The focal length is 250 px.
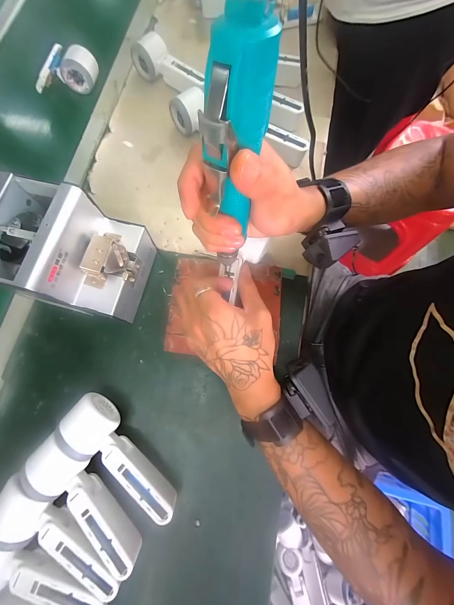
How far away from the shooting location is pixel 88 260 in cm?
27.5

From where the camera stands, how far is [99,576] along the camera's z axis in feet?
0.889

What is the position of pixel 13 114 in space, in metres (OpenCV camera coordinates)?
(-1.406, -1.238, 1.437)

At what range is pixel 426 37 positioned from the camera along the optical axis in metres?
0.414

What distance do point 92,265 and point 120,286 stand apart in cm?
4.0

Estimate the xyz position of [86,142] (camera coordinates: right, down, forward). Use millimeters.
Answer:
(-271, -308, 437)

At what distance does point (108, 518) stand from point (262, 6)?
441 mm

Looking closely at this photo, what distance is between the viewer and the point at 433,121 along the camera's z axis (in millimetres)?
1176

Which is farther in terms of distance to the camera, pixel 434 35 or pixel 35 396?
pixel 434 35

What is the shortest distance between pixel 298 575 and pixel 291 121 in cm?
95.9

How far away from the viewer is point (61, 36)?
4.242 ft

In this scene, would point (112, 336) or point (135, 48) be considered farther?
point (135, 48)

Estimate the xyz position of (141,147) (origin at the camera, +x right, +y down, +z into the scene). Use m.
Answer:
(-0.162, -0.289, 0.433)

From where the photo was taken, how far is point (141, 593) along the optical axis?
30.2 cm

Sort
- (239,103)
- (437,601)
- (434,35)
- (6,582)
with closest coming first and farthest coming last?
1. (239,103)
2. (437,601)
3. (6,582)
4. (434,35)

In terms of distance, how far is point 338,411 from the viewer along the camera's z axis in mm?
467

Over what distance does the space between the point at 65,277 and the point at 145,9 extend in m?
0.632

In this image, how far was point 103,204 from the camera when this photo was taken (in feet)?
1.324

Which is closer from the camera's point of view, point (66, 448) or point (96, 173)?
point (66, 448)

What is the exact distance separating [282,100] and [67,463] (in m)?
0.595

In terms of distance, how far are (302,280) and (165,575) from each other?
403 mm

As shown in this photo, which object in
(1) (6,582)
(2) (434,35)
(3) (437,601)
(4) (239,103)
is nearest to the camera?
(4) (239,103)

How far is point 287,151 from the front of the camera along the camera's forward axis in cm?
40.1
